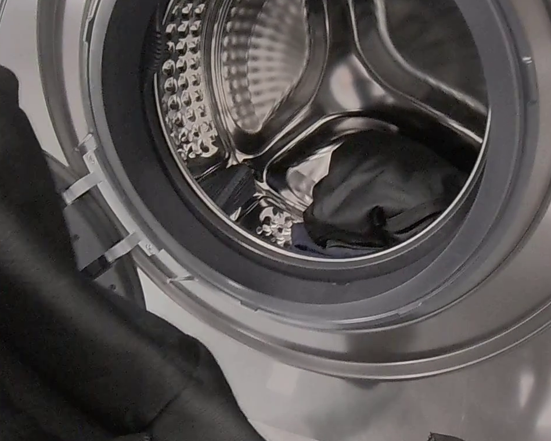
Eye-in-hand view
(1) Determine whether the spot at pixel (287, 167) or the spot at pixel (370, 364) is closer to the camera.
Solution: spot at pixel (370, 364)
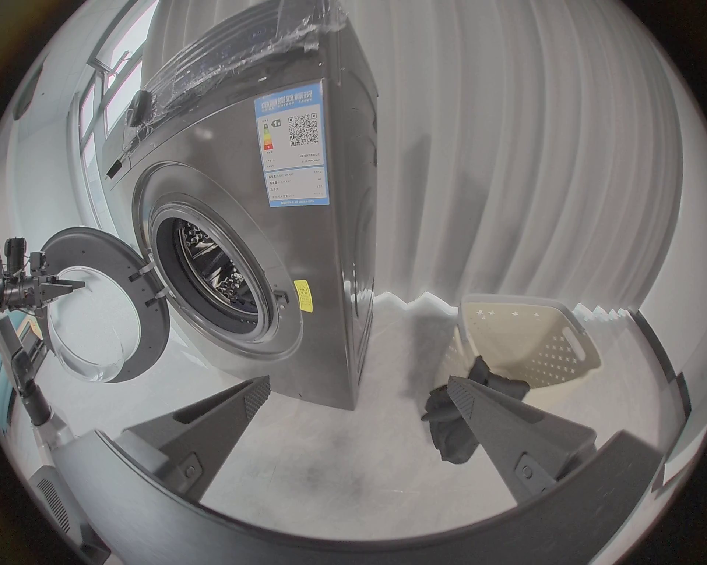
(2) Determine whether the spot at pixel (342, 454) or the spot at pixel (311, 309) is closer to the camera.
Solution: spot at pixel (311, 309)
